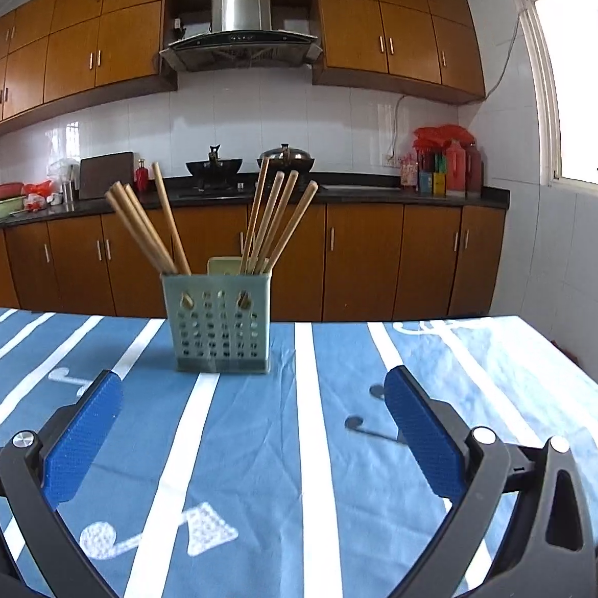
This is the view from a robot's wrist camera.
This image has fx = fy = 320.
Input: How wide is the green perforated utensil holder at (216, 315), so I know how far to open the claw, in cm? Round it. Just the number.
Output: 13
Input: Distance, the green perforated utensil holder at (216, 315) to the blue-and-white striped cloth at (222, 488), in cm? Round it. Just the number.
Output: 21
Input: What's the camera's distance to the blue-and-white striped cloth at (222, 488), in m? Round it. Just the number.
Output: 0.24
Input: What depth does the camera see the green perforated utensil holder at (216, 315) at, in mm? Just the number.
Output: 384
